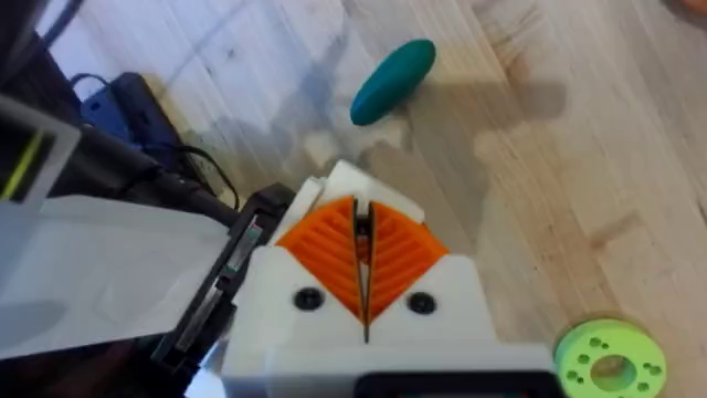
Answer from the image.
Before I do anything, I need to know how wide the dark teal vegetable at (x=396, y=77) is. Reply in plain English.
Probably around 3.2 cm.

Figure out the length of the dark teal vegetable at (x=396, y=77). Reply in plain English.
I'd guess 8.9 cm.

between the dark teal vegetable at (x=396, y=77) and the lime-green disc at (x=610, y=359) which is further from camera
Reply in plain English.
The lime-green disc is farther.

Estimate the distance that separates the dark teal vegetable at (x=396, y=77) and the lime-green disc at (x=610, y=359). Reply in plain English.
Roughly 32.4 cm in a straight line.

